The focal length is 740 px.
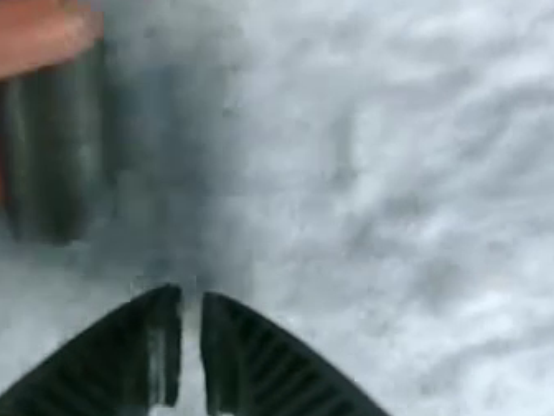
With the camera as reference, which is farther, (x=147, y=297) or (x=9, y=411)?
(x=147, y=297)

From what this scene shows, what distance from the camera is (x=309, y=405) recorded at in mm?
102

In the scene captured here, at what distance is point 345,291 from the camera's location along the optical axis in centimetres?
13.1

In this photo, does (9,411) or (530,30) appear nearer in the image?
(9,411)

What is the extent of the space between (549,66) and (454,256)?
3.5 cm

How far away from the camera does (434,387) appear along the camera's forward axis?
0.444 feet

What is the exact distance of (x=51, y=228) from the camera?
0.380ft

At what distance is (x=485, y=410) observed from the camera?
137mm

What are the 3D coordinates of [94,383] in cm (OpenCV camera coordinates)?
(-2.5, 2.4, 10.1)

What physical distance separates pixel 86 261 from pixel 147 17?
4.3cm

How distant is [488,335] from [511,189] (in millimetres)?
26

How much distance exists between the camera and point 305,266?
0.130 meters

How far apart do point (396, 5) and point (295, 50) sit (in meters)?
0.018

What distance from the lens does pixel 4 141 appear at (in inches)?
4.41

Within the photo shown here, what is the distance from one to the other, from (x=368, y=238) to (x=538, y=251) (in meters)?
0.029

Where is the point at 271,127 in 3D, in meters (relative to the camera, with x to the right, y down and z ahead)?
(-0.001, -0.013, 0.124)

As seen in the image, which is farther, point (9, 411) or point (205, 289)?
point (205, 289)

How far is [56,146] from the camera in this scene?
112mm

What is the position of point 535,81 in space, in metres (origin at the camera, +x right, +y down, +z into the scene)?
(0.042, -0.021, 0.123)

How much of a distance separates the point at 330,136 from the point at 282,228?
0.70 inches

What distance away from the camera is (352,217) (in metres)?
0.128
